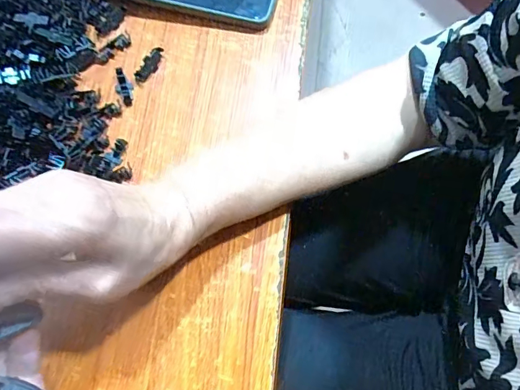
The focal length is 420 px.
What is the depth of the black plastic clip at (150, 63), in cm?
36.2
